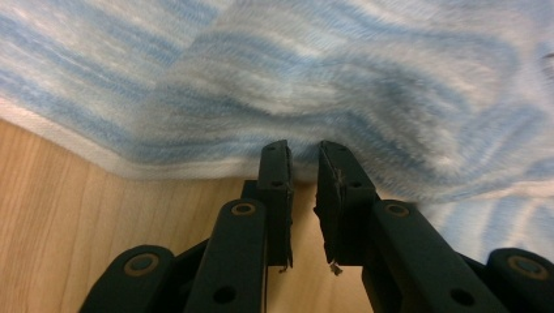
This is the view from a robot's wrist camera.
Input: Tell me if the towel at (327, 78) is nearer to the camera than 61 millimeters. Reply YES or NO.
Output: NO.
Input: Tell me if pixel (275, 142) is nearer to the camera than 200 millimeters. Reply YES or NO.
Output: YES.
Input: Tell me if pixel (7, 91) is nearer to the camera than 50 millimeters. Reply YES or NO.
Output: NO.
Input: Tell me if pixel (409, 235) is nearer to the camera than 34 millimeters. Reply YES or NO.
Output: NO.
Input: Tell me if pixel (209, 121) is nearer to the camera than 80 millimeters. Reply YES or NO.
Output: NO.
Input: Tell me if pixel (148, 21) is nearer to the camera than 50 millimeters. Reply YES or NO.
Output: NO.
